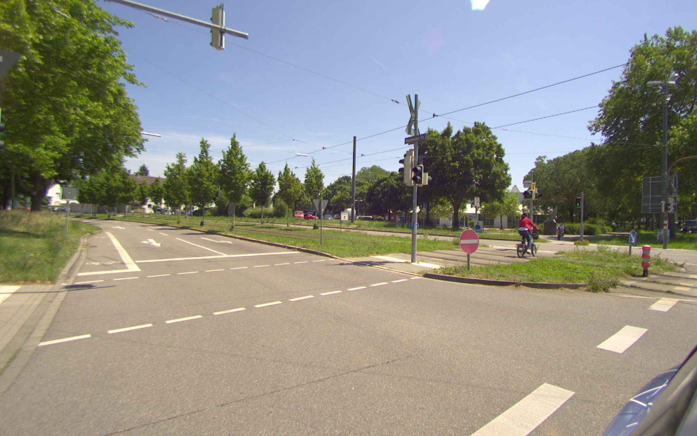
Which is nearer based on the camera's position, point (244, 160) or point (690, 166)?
point (244, 160)

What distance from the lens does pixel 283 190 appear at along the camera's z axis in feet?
128

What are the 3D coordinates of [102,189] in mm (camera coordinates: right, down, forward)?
(-36171, -4003, 54215)

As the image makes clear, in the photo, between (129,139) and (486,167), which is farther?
(486,167)

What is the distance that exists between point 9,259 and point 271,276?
6.63 meters

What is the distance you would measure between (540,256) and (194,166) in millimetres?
27350

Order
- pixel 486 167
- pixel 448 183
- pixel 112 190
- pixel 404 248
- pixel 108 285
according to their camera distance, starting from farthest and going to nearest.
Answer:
pixel 112 190 > pixel 448 183 > pixel 486 167 > pixel 404 248 > pixel 108 285

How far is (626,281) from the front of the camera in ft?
29.6

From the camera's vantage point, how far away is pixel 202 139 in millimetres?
32151

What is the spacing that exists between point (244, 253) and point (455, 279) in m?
8.39

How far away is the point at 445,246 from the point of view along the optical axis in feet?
58.7

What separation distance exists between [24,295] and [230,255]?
7.16 meters

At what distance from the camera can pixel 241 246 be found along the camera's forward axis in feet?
55.4

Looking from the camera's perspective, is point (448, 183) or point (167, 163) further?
point (448, 183)

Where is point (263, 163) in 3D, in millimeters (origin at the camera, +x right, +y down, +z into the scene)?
(-10207, -6245, 44267)

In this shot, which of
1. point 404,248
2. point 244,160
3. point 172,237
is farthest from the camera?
point 244,160

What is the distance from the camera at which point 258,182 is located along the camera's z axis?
43.3 metres

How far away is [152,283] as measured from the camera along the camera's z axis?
7.91 metres

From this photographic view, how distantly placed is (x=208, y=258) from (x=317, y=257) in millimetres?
3680

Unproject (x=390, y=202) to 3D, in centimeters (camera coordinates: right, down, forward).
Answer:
(767, -275, 6827)

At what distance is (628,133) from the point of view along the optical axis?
34149mm

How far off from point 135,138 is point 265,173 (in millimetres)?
13688

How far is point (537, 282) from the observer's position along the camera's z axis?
8.04 m
